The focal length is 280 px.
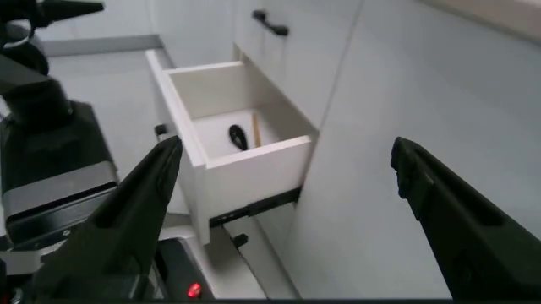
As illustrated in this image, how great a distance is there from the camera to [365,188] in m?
0.38

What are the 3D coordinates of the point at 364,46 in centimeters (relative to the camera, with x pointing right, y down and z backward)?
(11.3, -12.4, -31.9)

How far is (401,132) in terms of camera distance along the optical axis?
0.992ft

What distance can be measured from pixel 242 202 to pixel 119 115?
3.389ft

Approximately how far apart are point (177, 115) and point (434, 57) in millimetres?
366

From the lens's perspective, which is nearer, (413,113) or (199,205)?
(413,113)

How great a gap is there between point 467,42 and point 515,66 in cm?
3.9

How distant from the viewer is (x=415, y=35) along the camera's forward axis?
0.26 metres

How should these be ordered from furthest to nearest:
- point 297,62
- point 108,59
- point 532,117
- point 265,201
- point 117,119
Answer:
point 108,59 → point 117,119 → point 265,201 → point 297,62 → point 532,117

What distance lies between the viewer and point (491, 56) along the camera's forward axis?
20.8 centimetres

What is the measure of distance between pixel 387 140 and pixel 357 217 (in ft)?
0.46

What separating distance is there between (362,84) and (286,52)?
0.19 metres

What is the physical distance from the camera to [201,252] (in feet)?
1.98

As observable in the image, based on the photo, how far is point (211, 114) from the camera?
0.73m

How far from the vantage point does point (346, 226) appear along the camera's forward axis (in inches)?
17.20

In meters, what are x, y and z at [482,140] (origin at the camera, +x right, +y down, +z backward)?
(0.183, -0.010, -0.232)

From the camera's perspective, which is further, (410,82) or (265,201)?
(265,201)

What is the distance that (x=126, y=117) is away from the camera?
1.27 m

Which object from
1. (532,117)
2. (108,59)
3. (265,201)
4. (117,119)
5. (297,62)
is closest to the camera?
(532,117)

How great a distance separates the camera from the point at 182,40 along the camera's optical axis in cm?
122.7

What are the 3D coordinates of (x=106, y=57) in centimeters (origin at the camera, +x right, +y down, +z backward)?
(-96.0, -57.2, -162.3)

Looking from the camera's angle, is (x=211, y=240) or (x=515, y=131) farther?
(x=211, y=240)

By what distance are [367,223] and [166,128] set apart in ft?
1.39
